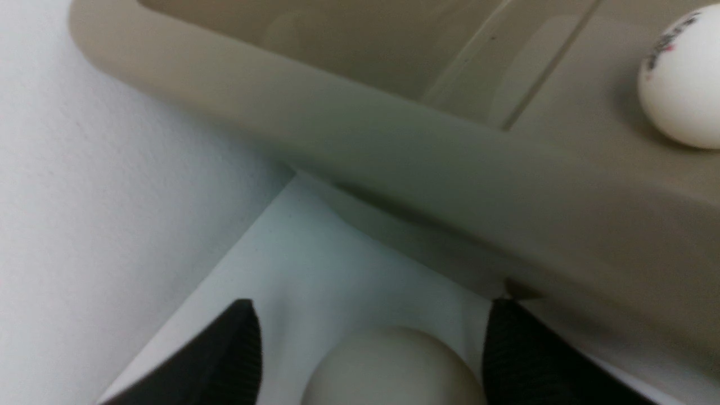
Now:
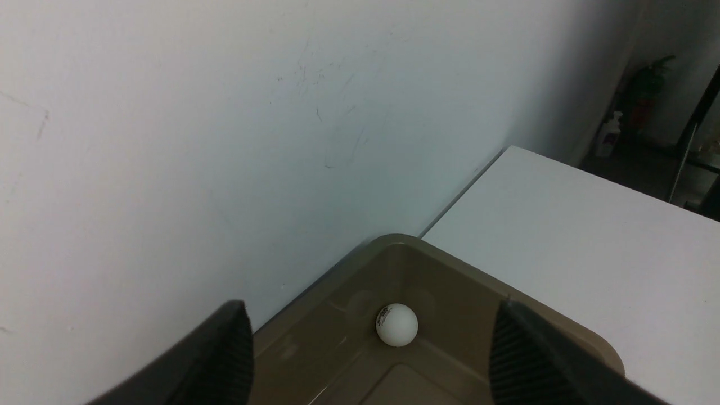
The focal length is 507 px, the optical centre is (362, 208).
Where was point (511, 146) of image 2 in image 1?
out of view
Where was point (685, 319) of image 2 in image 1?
out of view
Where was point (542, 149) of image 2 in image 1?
out of view
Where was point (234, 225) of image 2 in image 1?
out of view
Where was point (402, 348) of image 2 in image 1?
out of view
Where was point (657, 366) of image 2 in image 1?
out of view
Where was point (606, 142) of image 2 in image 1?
out of view
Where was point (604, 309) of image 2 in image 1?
out of view
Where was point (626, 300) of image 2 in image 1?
out of view
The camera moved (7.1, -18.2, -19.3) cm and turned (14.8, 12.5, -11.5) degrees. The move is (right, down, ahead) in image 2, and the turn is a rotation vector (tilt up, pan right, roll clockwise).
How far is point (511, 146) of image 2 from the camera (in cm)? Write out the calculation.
Match in image 1: out of view, so can't triangulate
Depth ≈ 81.1 cm
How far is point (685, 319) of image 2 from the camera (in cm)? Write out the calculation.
Match in image 1: out of view, so can't triangulate
Depth ≈ 60.2 cm
